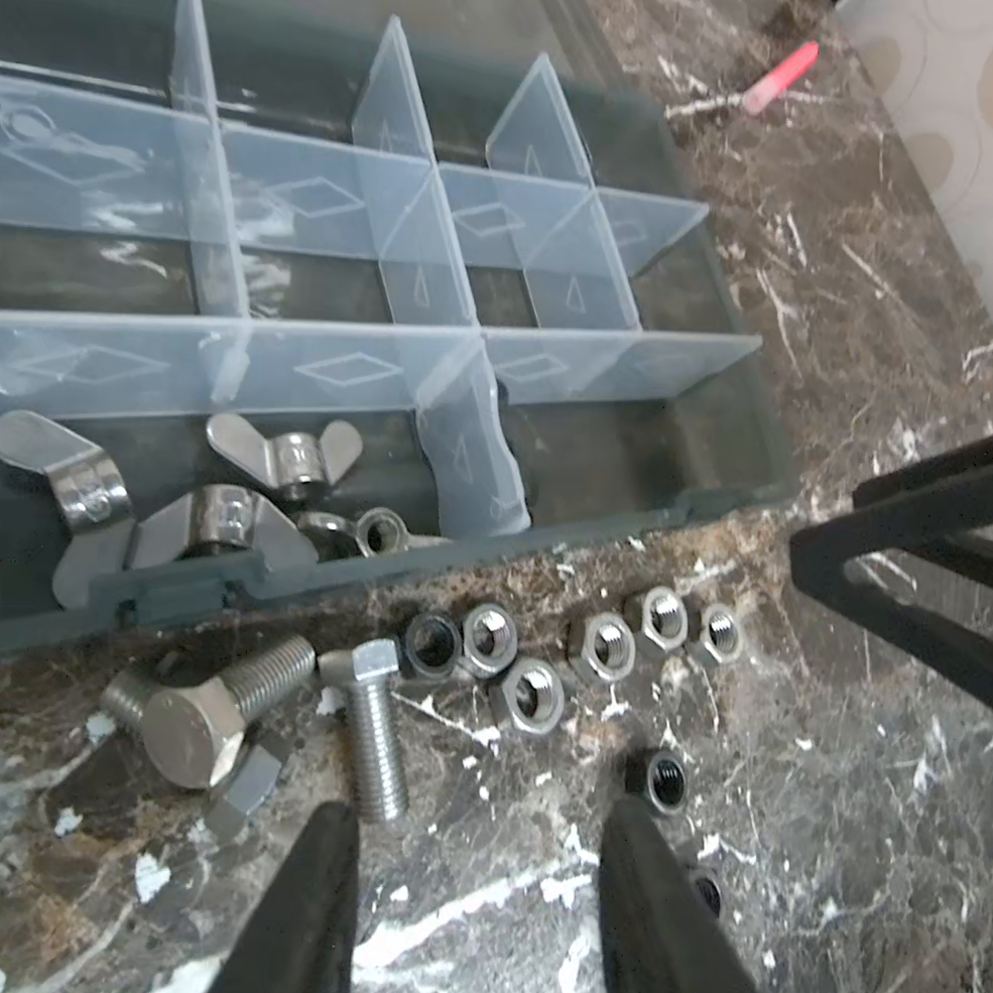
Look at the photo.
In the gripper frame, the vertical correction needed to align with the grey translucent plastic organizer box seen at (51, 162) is 7.1 centimeters up.
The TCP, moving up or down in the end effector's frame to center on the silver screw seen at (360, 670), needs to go 5.5 centimeters down.
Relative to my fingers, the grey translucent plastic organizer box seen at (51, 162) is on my left.
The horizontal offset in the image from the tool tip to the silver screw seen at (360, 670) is 3.3 centimeters left.
